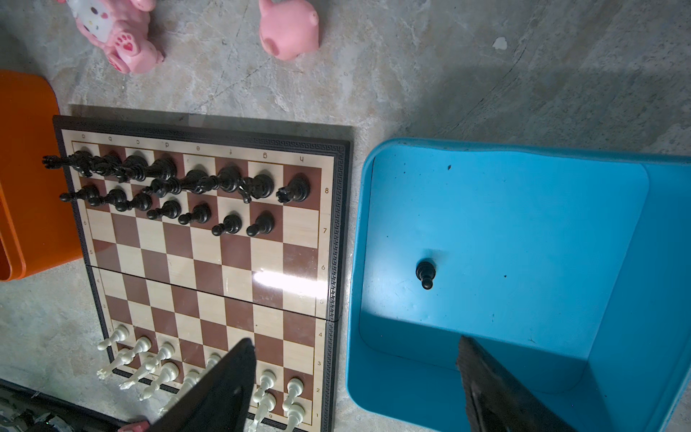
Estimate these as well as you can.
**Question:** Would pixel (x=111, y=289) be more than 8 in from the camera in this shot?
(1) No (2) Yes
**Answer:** (2) Yes

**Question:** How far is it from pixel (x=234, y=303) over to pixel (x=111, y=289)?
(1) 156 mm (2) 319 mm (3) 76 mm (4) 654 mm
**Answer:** (1) 156 mm

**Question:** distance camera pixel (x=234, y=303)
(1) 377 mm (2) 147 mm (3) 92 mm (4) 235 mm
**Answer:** (4) 235 mm

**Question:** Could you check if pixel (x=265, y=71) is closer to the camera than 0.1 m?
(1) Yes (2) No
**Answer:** (2) No

